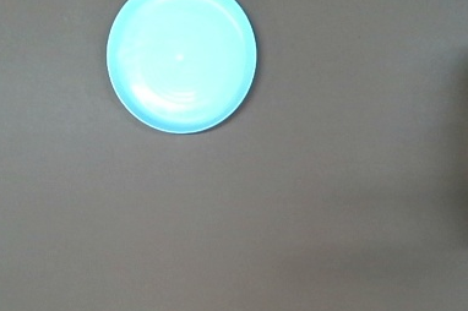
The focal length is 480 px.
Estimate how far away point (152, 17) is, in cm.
58.6
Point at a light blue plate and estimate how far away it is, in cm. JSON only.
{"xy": [180, 50], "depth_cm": 59.0}
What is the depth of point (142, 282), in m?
0.65
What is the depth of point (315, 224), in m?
0.62
